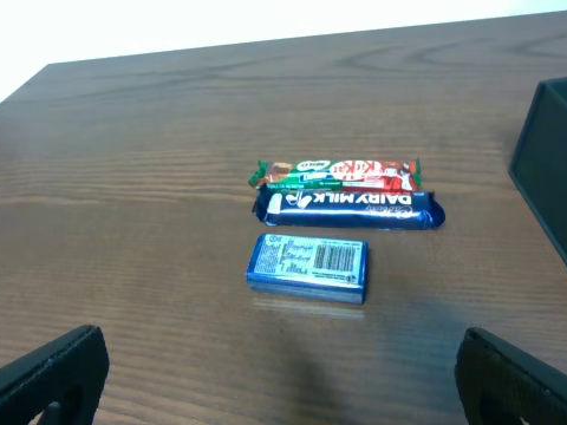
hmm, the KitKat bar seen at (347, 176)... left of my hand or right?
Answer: Confirmed: right.
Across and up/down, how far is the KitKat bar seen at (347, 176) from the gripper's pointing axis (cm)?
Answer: It's 5.6 cm right and 3.8 cm down in the gripper's frame.
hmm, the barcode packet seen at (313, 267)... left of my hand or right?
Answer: Confirmed: right.
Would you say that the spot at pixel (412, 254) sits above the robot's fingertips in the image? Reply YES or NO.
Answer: YES.
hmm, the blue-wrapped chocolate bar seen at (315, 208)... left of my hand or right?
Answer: Confirmed: right.
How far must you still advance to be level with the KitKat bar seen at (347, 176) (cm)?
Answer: Close to 22.1 cm.
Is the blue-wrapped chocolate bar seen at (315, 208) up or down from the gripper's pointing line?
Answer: It's down.
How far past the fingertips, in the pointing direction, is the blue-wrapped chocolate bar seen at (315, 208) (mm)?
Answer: 195 mm along the approach axis.
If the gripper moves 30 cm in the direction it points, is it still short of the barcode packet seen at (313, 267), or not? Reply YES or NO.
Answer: NO
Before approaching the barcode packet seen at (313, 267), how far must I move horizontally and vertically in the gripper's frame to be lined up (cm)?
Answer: It's 2.3 cm right and 6.9 cm down.
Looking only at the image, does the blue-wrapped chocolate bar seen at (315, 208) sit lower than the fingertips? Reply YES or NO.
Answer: NO.
